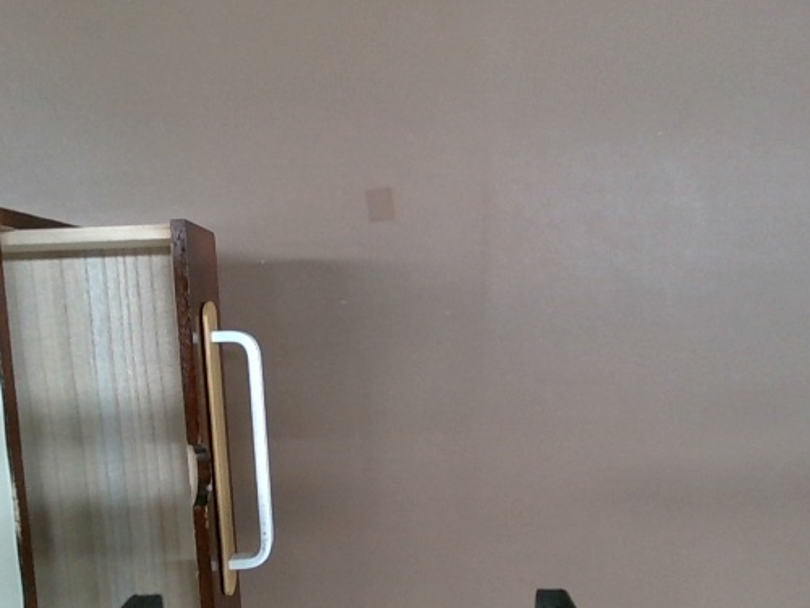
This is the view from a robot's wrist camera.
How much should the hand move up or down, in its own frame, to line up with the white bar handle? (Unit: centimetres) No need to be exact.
up 3

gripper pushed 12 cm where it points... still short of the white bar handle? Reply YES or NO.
YES.

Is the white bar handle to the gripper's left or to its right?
left

